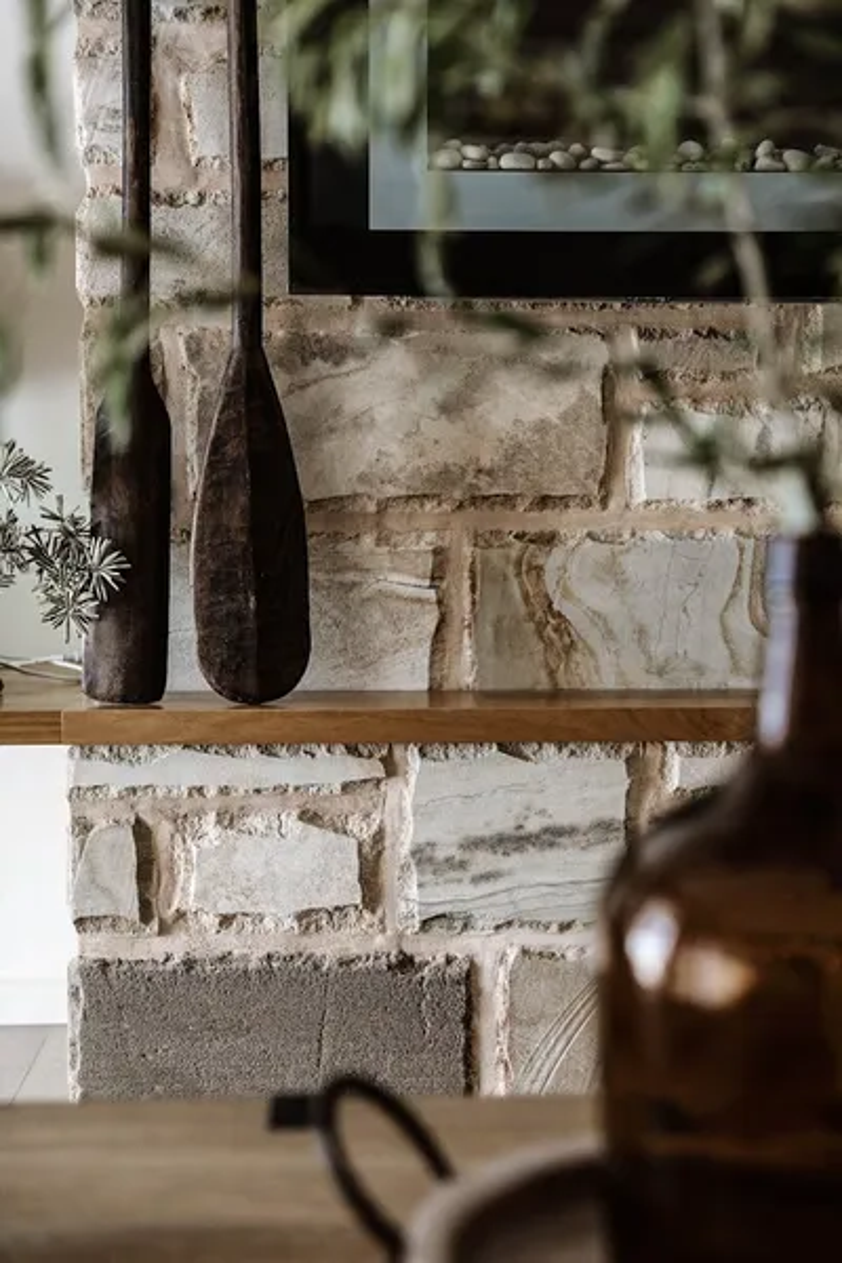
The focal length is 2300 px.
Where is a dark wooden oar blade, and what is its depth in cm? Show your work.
Position in the image: (249, 544)
Endpoints: (241, 350), (253, 704)
Span in pixels = sqrt((253 - 241)^2 + (704 - 350)^2) = 354 px
Actual span: about 40.3 cm
Depth = focal length * actual span / span in pixels = 2300 * 40.3 / 354 = 261.8 cm
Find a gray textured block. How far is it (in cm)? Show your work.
Position in the image: (266, 1024)
Endpoints: (72, 1028), (468, 1019)
Span in pixels = sqrt((468 - 72)^2 + (1028 - 1019)^2) = 396 px
Actual span: about 46.3 cm
Depth = focal length * actual span / span in pixels = 2300 * 46.3 / 396 = 268.9 cm
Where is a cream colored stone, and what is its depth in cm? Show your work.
Position in the image: (424, 413)
Endpoints: (192, 396), (605, 426)
Span in pixels = sqrt((605 - 192)^2 + (426 - 396)^2) = 414 px
Actual span: about 49.4 cm
Depth = focal length * actual span / span in pixels = 2300 * 49.4 / 414 = 274.4 cm
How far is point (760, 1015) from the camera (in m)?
1.531
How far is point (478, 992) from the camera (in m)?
2.717
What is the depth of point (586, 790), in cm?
269.1
